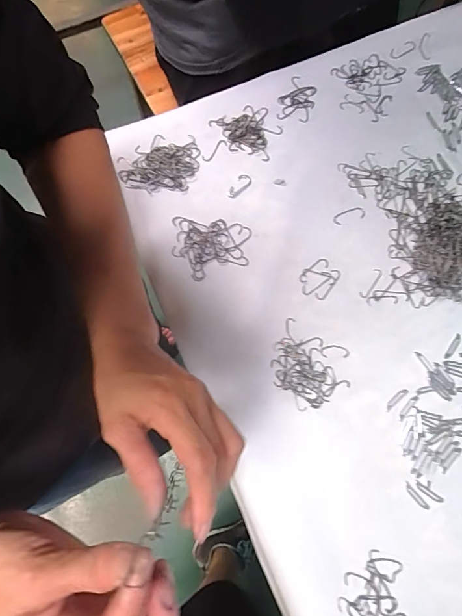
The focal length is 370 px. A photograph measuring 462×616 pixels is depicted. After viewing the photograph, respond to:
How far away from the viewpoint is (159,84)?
68.2cm

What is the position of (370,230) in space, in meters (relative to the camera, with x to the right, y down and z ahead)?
(0.173, -0.097, 0.459)

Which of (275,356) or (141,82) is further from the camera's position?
(141,82)

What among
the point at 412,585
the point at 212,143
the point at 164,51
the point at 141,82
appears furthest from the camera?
the point at 141,82

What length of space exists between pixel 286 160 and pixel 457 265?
243mm

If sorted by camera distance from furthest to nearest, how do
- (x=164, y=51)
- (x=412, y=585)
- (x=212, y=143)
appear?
(x=164, y=51) → (x=212, y=143) → (x=412, y=585)

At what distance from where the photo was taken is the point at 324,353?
0.430m

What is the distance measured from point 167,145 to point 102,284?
11.02 inches

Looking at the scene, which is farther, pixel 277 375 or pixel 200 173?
pixel 200 173

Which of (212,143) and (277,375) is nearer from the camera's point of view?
(277,375)

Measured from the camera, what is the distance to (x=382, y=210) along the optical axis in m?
0.464

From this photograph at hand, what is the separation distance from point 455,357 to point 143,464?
0.372 m

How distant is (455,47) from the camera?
508mm

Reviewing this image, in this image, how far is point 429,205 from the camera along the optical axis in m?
0.464

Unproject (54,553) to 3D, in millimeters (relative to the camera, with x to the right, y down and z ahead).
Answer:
(-90, 125, 199)

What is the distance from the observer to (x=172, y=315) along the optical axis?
43.3cm

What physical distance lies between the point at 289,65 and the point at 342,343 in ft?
1.258

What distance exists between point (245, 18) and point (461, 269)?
0.419 m

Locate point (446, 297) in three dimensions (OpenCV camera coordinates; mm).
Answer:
(255, -12, 438)

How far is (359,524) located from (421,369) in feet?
0.585

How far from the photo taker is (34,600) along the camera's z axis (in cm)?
18.8

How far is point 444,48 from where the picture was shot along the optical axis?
0.506 metres

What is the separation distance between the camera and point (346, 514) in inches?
15.74
